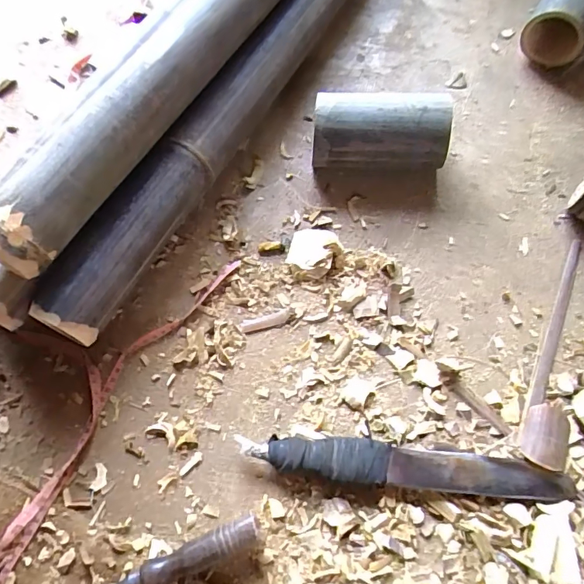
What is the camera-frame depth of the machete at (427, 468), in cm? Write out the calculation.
Opposite edges: (241, 448), (572, 481)
Real size across the line of sight ≈ 29.0 cm
Size in the image = √((572 − 241)² + (481 − 448)²) = 333 px
Focal length ≈ 460 px
Distance from the camera = focal length × real size / size in the image = 460 × 29.0 / 333 = 40.1 cm
